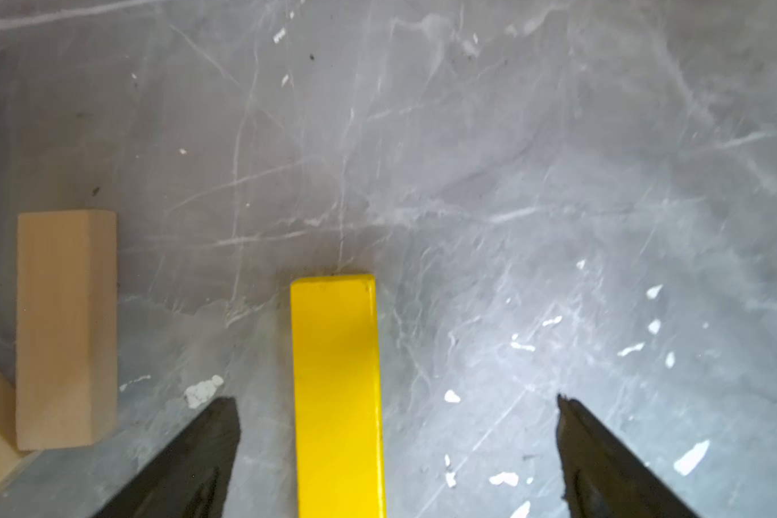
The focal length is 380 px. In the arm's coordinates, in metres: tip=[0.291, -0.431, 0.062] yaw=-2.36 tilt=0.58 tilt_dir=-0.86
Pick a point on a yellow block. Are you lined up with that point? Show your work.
Yellow block: at (334, 304)
Spot straight below the gripper: (383, 371)
Offset right in the image: about -0.018 m
Offset up in the image: about 0.022 m
Image right, in the arm's axes = (cos(yaw), sin(yaw)) = (cos(-2.36), sin(-2.36)) = (-0.710, -0.704)
Image up, in the arm's axes = (-sin(yaw), cos(yaw)) = (0.704, -0.710)
Move = offset right * image right + offset up * image up = -0.018 * (-0.710, -0.704) + 0.022 * (0.704, -0.710) = (0.028, -0.003) m
New position = tip + move = (0.291, -0.431) + (0.028, -0.003) = (0.319, -0.434) m
Length of the move = sqrt(0.028^2 + (-0.003)^2) = 0.028 m
Lined up (within 0.02 m)? 0.028 >= 0.02, so no
